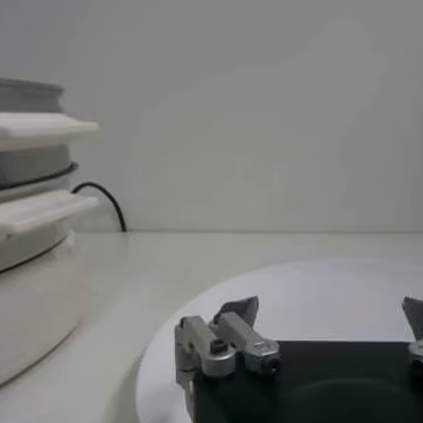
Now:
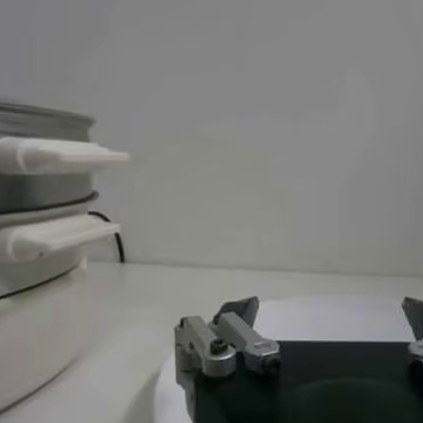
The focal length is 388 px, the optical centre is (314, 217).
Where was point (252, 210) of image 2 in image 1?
[249, 172]
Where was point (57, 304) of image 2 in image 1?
[41, 283]
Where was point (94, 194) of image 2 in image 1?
[73, 165]
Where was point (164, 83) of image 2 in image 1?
[147, 41]
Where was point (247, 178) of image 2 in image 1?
[242, 139]
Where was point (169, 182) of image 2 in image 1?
[162, 147]
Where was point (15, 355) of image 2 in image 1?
[1, 337]
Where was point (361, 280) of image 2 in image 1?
[364, 239]
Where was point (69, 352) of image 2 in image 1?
[61, 328]
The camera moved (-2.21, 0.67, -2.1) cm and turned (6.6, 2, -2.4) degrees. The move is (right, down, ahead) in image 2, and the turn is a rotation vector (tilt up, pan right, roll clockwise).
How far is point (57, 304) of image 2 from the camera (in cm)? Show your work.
Same point in image 1: (41, 283)
Lens distortion: small
With the camera's turn undone = (41, 283) rotated by (-6.6, -2, 2.4) degrees = (9, 320)
Shift in x = 9 - 57 = -48 px
Pixels from centre = 9 - 314 = -305 px
Depth = (focal length * move right - pixels from centre * move ahead) / shift = (388 * (-2.21) - (-305) * (-2.1)) / (-48) = (-857.48 - 640.5) / (-48) = -1497.98 / (-48) = 31.2 cm
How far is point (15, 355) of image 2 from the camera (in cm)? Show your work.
Same point in image 1: (1, 337)
Lens distortion: small
With the camera's turn undone = (1, 337) rotated by (-6.6, -2, 2.4) degrees = (-42, 378)
Shift in x = -42 - 15 = -57 px
Pixels from centre = -42 - 314 = -356 px
Depth = (focal length * move right - pixels from centre * move ahead) / shift = (388 * (-2.21) - (-356) * (-2.1)) / (-57) = (-857.48 - 747.6) / (-57) = -1605.08 / (-57) = 28.2 cm
